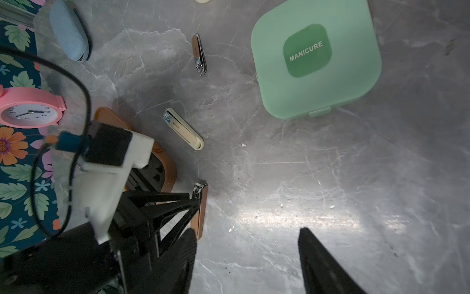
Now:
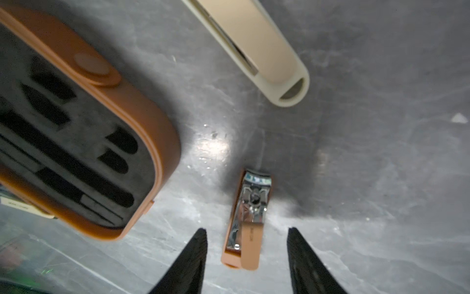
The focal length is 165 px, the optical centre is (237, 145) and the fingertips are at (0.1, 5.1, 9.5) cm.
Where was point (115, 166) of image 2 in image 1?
[157, 179]
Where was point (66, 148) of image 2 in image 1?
[145, 176]
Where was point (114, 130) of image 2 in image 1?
[159, 166]
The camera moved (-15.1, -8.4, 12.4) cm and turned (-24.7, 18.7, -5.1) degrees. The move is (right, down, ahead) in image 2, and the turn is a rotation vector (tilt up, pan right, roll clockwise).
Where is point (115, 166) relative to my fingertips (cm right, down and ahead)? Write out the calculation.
Match in image 1: (157, 179)
Lens distortion: small, but non-square pixels can throw off triangulation
Estimated depth ≈ 9.3 cm
Right of the camera = (x - centre x) · depth / focal length = (115 - 237) · 9.3 / 165 = -6.9 cm
Down from the camera = (y - centre y) · depth / focal length = (166 - 145) · 9.3 / 165 = 1.2 cm
Offset = (right, down, depth) - fingertips = (-6.9, 1.2, 9.3) - (0.1, 5.1, 9.5) = (-7.0, -3.9, -0.2) cm
Between the fingers? no
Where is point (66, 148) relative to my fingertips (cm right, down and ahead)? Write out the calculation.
Match in image 1: (145, 176)
Lens distortion: small, but non-square pixels can throw off triangulation
Estimated depth ≈ 9.0 cm
Right of the camera = (x - centre x) · depth / focal length = (66 - 237) · 9.0 / 165 = -9.3 cm
Down from the camera = (y - centre y) · depth / focal length = (148 - 145) · 9.0 / 165 = 0.2 cm
Offset = (right, down, depth) - fingertips = (-9.3, 0.2, 9.0) - (0.1, 5.1, 9.5) = (-9.4, -4.9, -0.5) cm
Between the fingers? no
